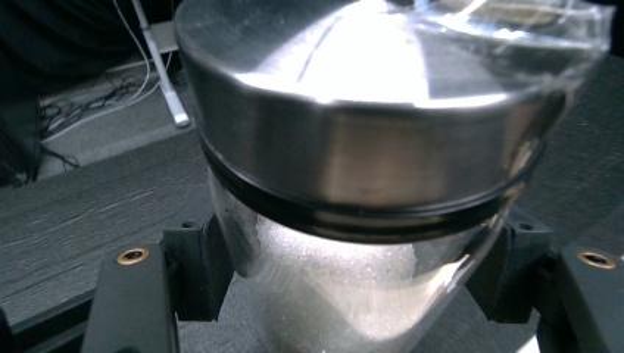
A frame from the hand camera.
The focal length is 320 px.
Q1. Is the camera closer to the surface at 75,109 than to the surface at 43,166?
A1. nope

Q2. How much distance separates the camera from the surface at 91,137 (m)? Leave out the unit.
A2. 1.77

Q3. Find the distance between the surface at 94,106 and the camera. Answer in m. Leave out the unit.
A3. 1.97

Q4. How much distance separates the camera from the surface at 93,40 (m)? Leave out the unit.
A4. 1.82

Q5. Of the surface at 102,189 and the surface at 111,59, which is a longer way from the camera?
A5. surface at 111,59

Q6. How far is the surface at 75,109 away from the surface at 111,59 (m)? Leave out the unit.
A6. 0.38

